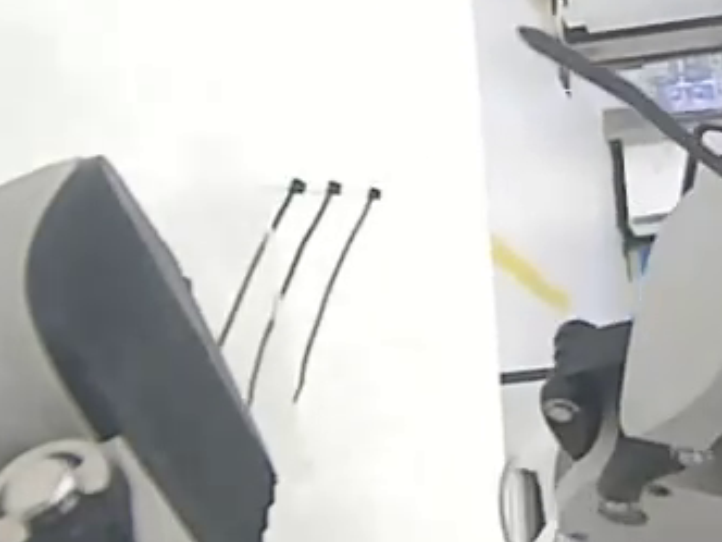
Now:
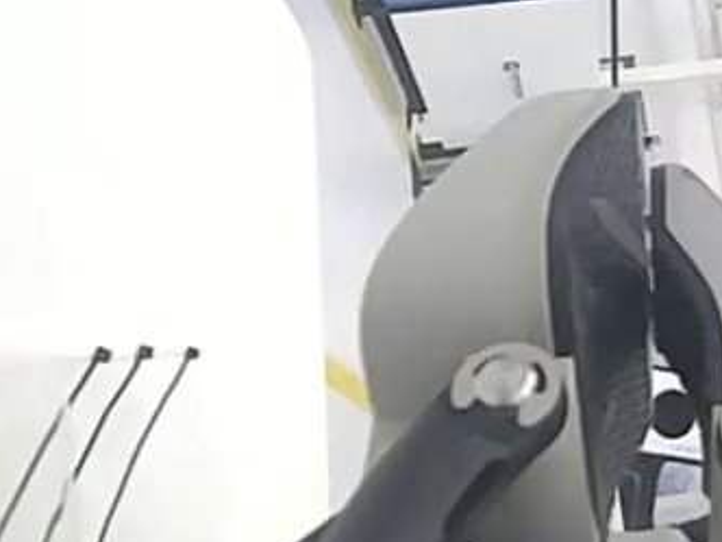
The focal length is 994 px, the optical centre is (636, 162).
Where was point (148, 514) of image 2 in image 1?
[347, 332]
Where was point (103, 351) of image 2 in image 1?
[298, 183]
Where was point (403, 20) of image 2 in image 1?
out of view
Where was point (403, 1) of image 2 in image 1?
out of view
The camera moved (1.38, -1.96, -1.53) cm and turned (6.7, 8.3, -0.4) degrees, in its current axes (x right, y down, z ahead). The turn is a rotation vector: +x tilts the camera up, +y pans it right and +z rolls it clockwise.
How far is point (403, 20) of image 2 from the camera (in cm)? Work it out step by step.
In image 1: out of view, so can't triangulate
Depth ≈ 398.7 cm
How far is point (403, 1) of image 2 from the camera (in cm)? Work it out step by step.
In image 1: out of view, so can't triangulate
Depth ≈ 382.8 cm
